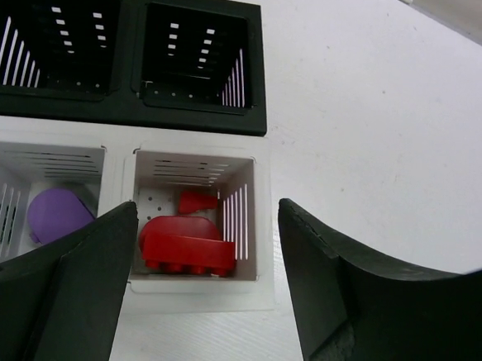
What depth does the camera see the purple rounded brick at (56, 212) at? Report lengths in cm.
24.1
In this wrist-cam shot, is the purple rounded brick at (56, 212) on the left or the right side of the fingers?
left
Which is closest to the pincers, the white bin at (201, 291) or the black bin at (118, 113)?
white bin
